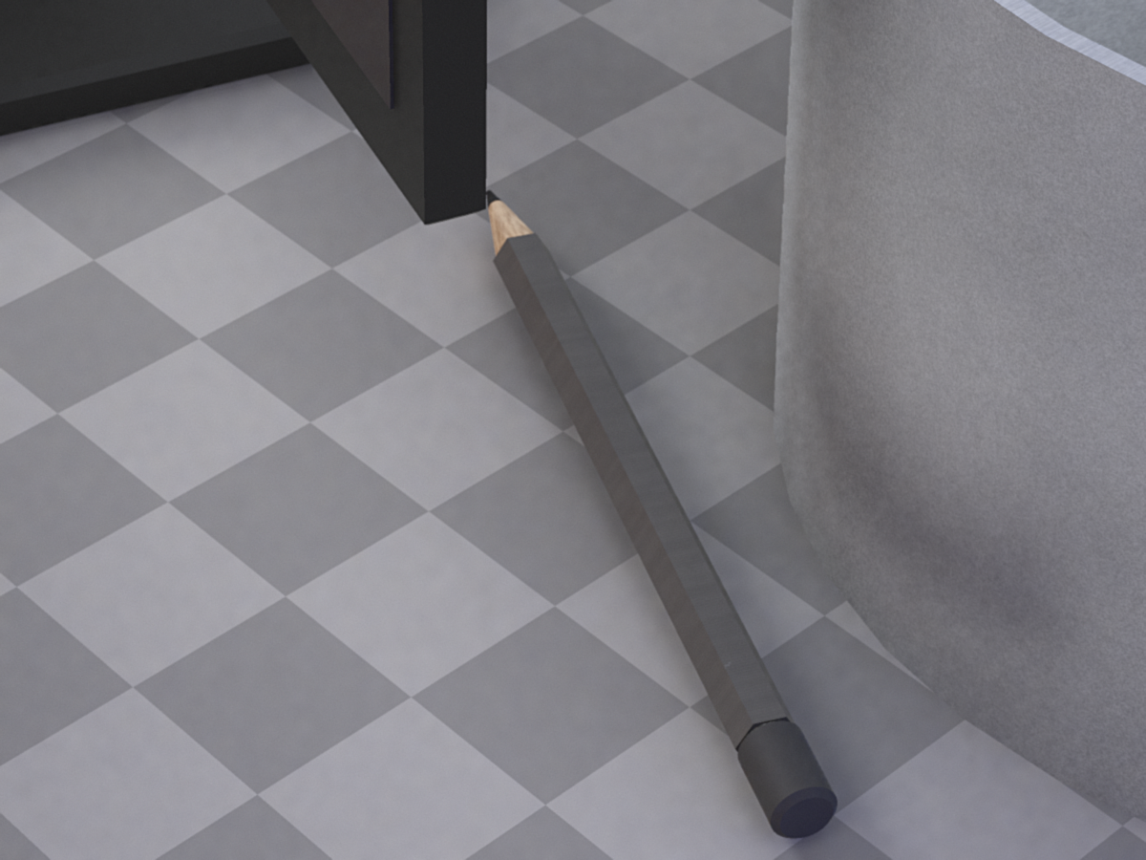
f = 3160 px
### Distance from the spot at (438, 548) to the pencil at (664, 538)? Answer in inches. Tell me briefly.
Around 1.4 inches.

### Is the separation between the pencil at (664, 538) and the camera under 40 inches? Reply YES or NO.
YES

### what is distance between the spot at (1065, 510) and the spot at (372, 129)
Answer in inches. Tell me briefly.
Roughly 4.0 inches.

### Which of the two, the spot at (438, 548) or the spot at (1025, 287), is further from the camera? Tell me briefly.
I think the spot at (438, 548).

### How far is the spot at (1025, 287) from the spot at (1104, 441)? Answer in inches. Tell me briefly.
Around 0.9 inches.

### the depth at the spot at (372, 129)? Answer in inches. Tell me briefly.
Somewhere near 15.2 inches.

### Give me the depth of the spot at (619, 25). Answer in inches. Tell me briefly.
22.7 inches, roughly.

